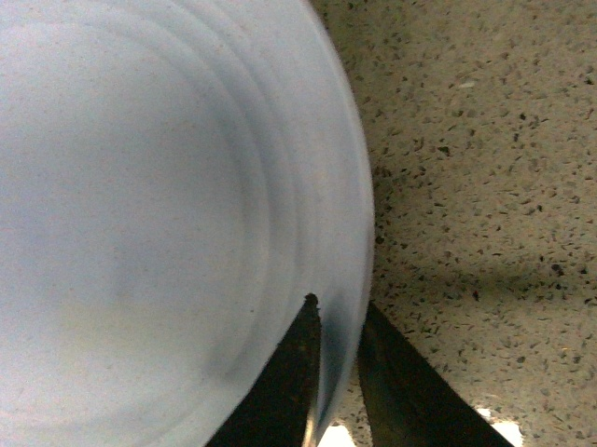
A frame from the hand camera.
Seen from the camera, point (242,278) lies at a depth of 0.12 m.
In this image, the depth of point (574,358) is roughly 0.11 m.
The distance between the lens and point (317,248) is 0.11 m.
